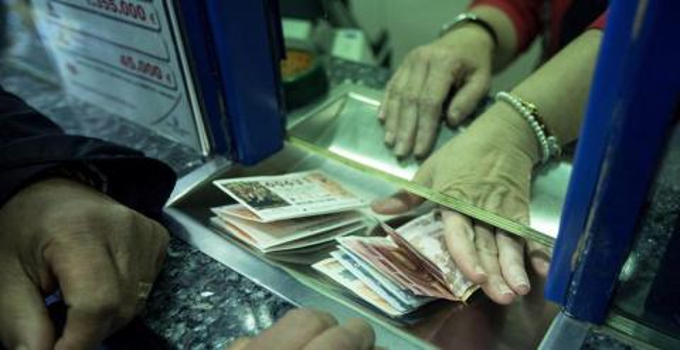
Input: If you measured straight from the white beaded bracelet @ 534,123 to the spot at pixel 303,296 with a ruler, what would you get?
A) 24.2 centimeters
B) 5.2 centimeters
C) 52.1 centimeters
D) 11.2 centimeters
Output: A
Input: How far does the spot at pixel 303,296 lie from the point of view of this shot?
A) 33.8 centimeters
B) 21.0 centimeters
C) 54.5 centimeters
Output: C
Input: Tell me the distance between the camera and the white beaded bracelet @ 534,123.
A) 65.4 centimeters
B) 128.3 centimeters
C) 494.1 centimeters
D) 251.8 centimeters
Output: A
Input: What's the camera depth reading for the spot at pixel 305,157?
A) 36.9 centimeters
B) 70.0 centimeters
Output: B
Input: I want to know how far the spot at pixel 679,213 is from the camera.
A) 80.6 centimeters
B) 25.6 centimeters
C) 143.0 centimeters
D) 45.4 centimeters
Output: D
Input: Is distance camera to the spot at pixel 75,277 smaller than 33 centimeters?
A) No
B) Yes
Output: A
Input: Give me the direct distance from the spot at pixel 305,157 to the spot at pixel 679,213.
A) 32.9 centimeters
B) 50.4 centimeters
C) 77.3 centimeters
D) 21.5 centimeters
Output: A
